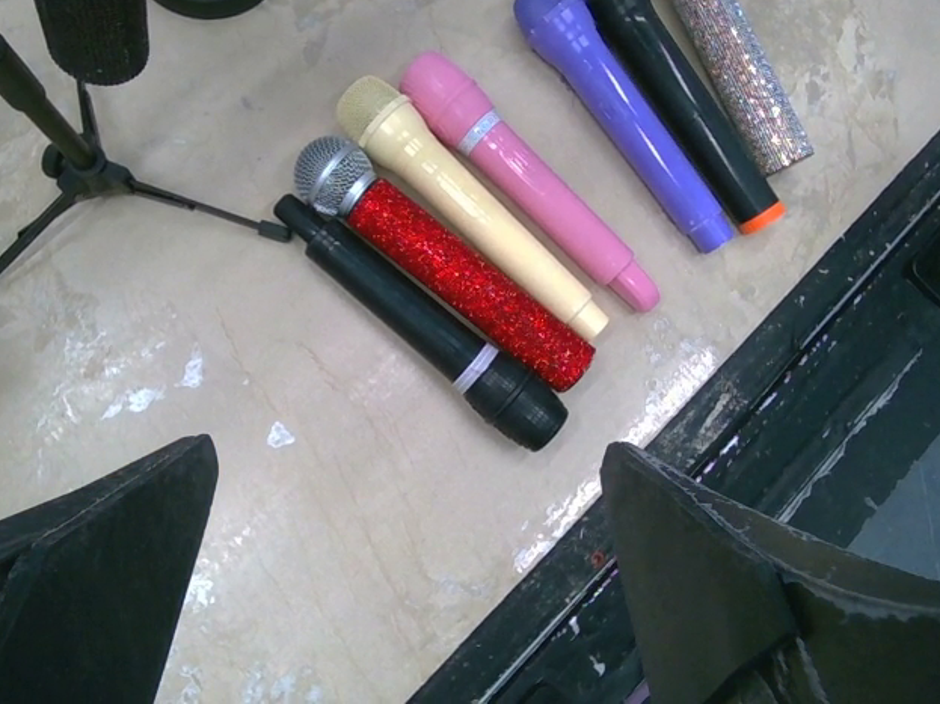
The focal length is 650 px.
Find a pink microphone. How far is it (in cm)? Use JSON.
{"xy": [451, 101], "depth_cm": 43.6}
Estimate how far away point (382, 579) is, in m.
0.420
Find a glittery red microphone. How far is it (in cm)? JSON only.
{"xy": [340, 184], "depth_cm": 41.1}
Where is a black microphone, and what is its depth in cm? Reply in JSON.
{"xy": [504, 391], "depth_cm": 41.0}
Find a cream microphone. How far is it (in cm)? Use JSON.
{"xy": [380, 119], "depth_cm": 42.1}
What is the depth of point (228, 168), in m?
0.448
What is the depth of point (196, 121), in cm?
45.0
